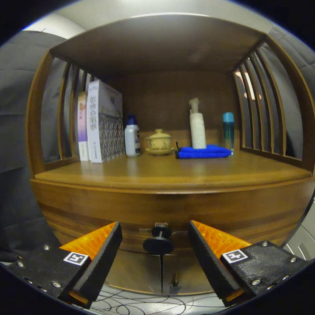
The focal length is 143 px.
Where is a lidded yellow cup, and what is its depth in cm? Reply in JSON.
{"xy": [158, 141], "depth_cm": 38.3}
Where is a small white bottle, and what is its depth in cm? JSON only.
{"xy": [132, 136], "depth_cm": 38.5}
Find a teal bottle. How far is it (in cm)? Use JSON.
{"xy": [228, 129], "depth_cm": 37.5}
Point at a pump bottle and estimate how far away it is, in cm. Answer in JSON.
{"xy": [197, 125], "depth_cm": 39.9}
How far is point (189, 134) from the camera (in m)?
0.48
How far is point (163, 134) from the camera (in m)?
0.40
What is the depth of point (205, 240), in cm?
9.7
